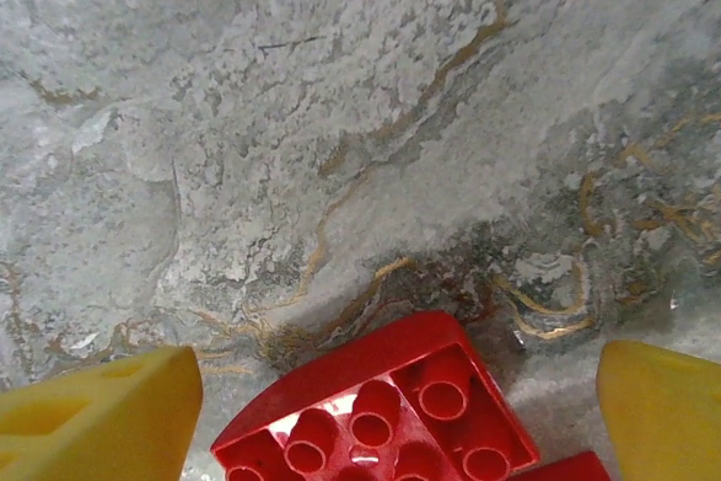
Question: depth from camera for the red lego seen at (402, 404)
1: 93 millimeters
2: 158 millimeters
3: 55 millimeters
4: 268 millimeters
Answer: 1

Question: What move in the plane perpendicular to the gripper's axis makes the tool tip face the red lego seen at (402, 404) head-on?
Answer: 0 millimeters right; 6 millimeters down.

